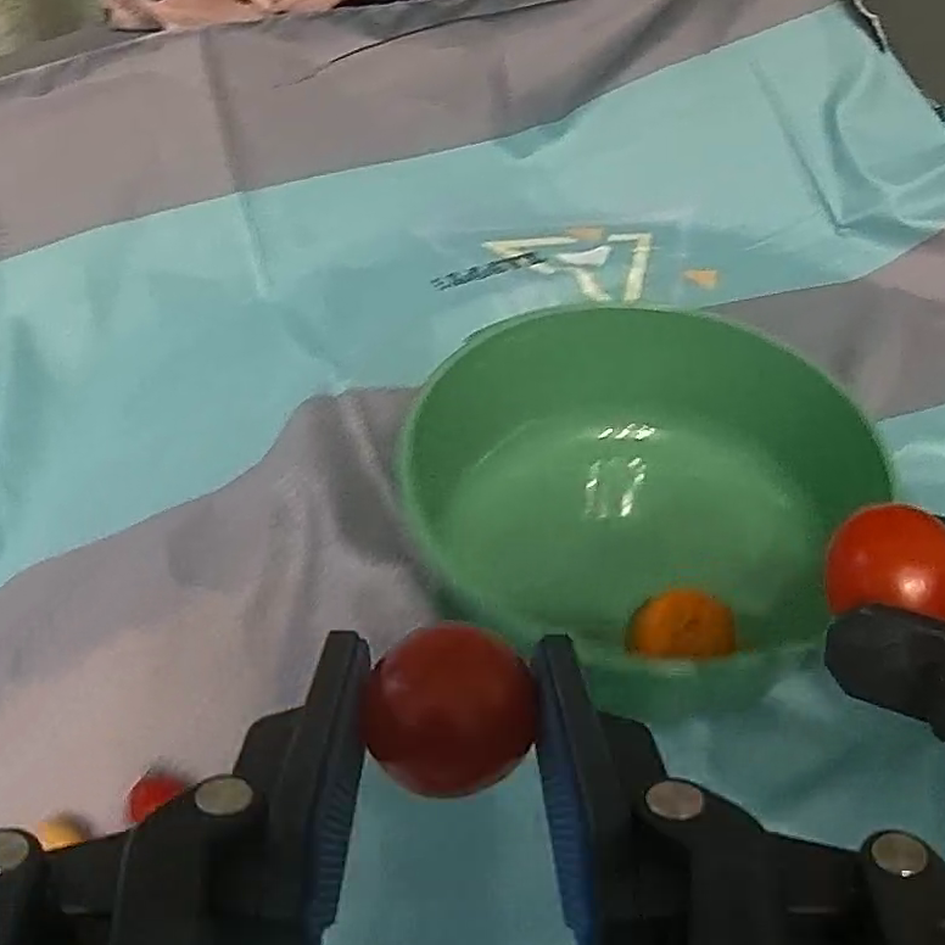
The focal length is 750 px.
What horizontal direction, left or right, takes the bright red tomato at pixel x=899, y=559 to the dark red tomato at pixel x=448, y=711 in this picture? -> Left
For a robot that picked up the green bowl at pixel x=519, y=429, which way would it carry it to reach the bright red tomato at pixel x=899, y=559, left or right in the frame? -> Right
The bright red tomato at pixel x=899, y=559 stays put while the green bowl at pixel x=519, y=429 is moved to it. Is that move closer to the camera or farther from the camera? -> Closer
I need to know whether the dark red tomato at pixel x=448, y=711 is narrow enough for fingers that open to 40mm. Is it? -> Yes
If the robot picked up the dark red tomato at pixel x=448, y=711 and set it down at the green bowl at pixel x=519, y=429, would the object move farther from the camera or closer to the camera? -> Farther
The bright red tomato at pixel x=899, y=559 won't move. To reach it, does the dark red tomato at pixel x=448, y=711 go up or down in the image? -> Up
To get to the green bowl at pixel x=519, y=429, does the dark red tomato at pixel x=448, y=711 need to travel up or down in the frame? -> Up
